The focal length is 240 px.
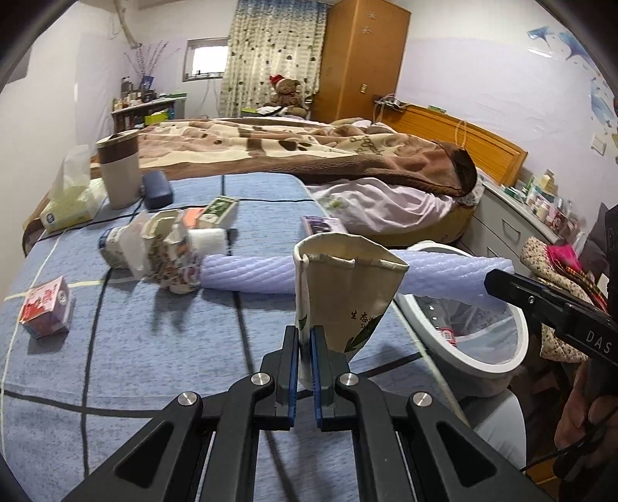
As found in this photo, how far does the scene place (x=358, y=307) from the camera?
0.124 meters

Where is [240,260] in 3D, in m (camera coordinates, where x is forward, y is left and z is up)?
(0.224, 0.064, 0.010)

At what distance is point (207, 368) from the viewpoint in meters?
0.169

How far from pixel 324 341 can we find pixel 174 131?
1426 mm

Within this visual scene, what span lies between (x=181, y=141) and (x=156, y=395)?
1087 millimetres

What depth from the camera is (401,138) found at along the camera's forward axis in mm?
925

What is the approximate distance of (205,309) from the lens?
212 millimetres

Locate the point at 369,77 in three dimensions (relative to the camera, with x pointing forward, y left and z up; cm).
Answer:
(153.3, -55.3, 172.0)

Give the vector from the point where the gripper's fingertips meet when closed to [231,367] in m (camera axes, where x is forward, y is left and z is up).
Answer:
(0.044, 0.061, -0.044)

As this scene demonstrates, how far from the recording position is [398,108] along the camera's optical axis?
59.44 inches

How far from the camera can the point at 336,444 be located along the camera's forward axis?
5.44 inches

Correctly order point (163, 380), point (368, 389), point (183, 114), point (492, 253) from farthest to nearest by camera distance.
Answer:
point (183, 114) → point (492, 253) → point (163, 380) → point (368, 389)

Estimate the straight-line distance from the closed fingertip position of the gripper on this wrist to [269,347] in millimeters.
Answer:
78

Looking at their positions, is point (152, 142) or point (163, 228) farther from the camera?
point (152, 142)

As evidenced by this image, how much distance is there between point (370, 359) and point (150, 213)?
0.372 m

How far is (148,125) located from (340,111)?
5.881 ft

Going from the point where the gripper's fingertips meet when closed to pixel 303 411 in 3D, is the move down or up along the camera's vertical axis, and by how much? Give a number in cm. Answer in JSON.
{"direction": "down", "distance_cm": 7.1}

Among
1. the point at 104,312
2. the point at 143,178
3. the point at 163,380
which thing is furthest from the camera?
the point at 143,178

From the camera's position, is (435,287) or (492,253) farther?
(492,253)

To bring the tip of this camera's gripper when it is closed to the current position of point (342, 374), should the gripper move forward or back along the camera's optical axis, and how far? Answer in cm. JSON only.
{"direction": "back", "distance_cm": 5.2}

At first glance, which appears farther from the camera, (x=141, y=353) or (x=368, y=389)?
(x=141, y=353)

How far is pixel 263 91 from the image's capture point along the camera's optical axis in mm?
2021

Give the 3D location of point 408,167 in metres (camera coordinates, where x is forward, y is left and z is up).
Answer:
(0.811, -0.400, 0.406)

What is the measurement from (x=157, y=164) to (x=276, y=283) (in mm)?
705

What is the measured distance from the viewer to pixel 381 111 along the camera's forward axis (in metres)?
1.664

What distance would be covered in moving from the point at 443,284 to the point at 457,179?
2.910ft

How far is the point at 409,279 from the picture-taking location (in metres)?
0.169
